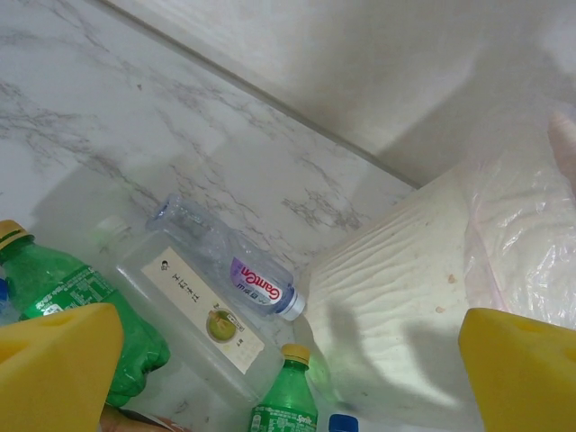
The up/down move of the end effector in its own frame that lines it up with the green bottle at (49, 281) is 8.7 cm down.
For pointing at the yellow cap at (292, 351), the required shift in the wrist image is down.
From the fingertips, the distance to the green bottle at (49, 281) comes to 22.3 cm.
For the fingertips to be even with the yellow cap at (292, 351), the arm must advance 17.1 cm.
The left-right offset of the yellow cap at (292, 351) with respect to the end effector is 0.2 cm to the right.
